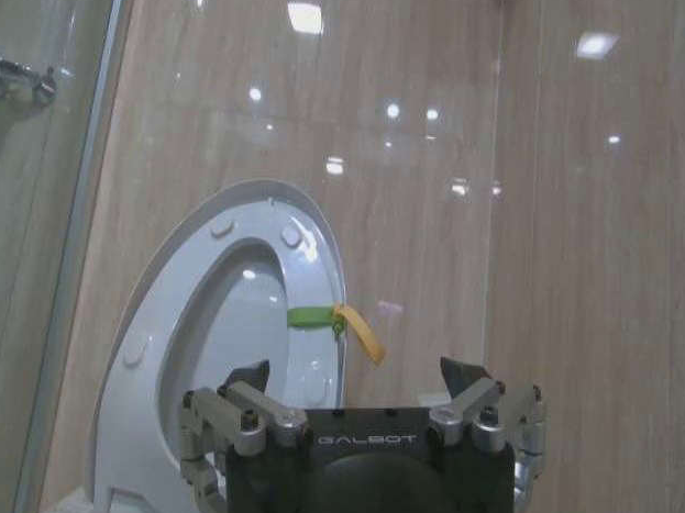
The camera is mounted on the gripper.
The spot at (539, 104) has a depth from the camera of 27.0 in.
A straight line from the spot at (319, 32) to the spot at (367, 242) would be 19.4 in long.
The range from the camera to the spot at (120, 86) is 41.8 in.
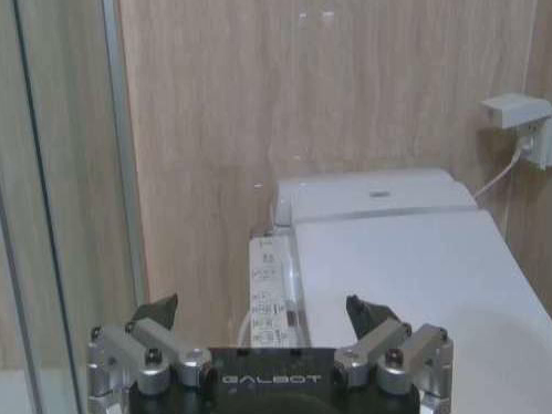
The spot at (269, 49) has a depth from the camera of 36.6 in.
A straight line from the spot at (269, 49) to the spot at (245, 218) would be 13.9 in long.
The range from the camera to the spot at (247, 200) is 39.7 in.
